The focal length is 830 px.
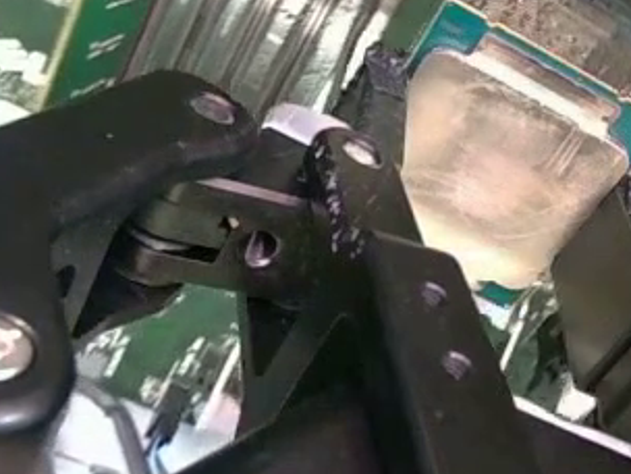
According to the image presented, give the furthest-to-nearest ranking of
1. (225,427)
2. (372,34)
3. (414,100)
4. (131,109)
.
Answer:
(225,427) → (372,34) → (414,100) → (131,109)

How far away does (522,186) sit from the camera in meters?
0.145

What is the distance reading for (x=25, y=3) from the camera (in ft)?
0.604

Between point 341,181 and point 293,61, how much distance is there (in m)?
0.082

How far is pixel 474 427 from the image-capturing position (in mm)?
72

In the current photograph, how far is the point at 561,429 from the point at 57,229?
54 millimetres

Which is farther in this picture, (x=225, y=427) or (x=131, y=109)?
(x=225, y=427)

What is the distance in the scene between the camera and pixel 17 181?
0.082 m

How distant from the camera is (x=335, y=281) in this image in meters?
0.096

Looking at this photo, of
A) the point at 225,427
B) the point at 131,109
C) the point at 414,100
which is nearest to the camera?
the point at 131,109

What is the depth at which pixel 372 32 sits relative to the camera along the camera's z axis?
17.4 cm

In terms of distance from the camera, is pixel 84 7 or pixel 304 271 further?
pixel 84 7

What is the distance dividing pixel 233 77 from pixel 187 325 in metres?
0.079

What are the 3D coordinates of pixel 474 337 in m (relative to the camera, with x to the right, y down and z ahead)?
(0.016, 0.010, 0.084)

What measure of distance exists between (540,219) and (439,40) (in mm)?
39

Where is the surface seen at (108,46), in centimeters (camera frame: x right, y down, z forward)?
(-4.0, -3.7, 16.7)

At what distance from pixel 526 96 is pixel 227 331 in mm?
125

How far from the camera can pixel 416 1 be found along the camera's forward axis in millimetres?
168

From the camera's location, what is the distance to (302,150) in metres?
0.118

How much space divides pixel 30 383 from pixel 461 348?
0.128ft

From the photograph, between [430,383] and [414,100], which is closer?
[430,383]

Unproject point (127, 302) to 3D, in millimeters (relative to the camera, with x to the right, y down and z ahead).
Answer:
(-22, 8, 101)

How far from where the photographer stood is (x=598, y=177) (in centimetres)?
14.2
